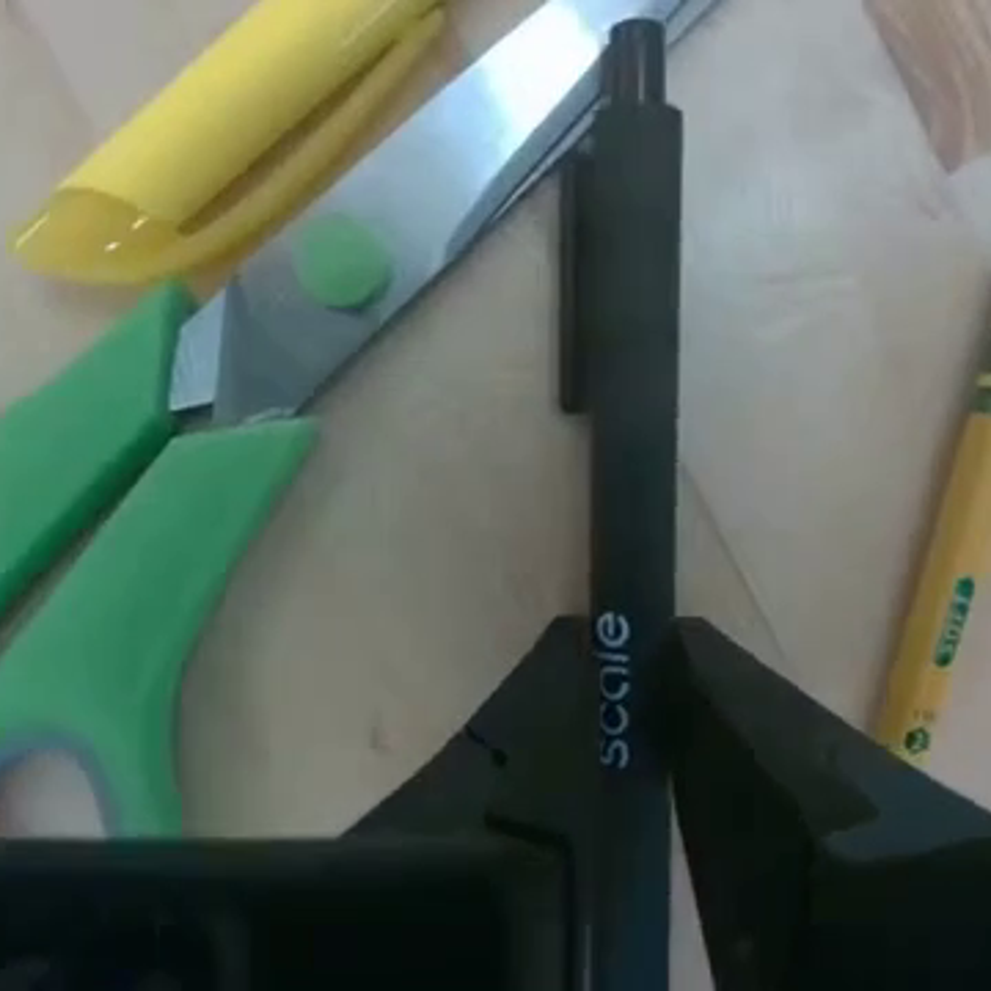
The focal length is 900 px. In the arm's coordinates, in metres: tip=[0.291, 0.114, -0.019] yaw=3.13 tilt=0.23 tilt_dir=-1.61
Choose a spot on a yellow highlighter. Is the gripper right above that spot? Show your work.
Yellow highlighter: pixel (133, 224)
Going straight down, the gripper lands at: (620, 649)
Error right in the picture: about -0.055 m
Error up in the picture: about 0.049 m
Picture right, in the arm's axes = (cos(yaw), sin(yaw)) = (cos(3.13), sin(3.13)) = (-1.000, 0.012)
Picture up, in the arm's axes = (-sin(yaw), cos(yaw)) = (-0.012, -1.000)
Move = error right * picture right + error up * picture up = -0.055 * (-1.000, 0.012) + 0.049 * (-0.012, -1.000) = (0.054, -0.050) m
Goal = tip + move = (0.291, 0.114) + (0.054, -0.050) = (0.345, 0.064) m
Length of the move = sqrt(0.054^2 + (-0.050)^2) = 0.074 m
Lined up (within 0.02 m)? 0.074 >= 0.02, so no
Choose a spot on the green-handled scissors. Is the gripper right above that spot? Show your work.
Green-handled scissors: pixel (4, 483)
Going straight down, the gripper lands at: (620, 649)
Error right in the picture: about -0.069 m
Error up in the picture: about 0.021 m
Picture right, in the arm's axes = (cos(yaw), sin(yaw)) = (cos(3.13), sin(3.13)) = (-1.000, 0.012)
Picture up, in the arm's axes = (-sin(yaw), cos(yaw)) = (-0.012, -1.000)
Move = error right * picture right + error up * picture up = -0.069 * (-1.000, 0.012) + 0.021 * (-0.012, -1.000) = (0.069, -0.022) m
Goal = tip + move = (0.291, 0.114) + (0.069, -0.022) = (0.360, 0.092) m
Length of the move = sqrt(0.069^2 + (-0.022)^2) = 0.072 m
Lined up (within 0.02 m)? 0.072 >= 0.02, so no
